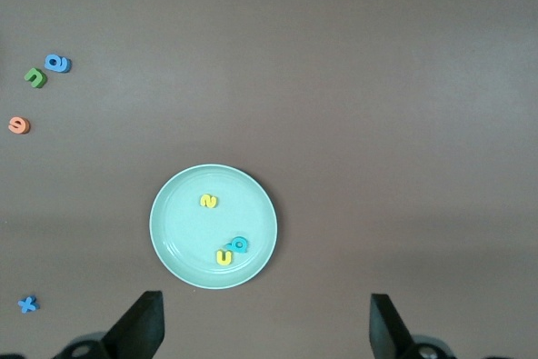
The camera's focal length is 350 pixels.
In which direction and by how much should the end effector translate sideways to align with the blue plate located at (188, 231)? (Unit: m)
Should be 0.154 m left.

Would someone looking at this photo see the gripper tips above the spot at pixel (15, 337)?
Yes.

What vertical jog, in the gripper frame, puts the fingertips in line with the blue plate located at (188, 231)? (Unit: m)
Move 0.080 m down.

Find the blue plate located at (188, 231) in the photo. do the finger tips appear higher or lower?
The finger tips are lower in the photo.

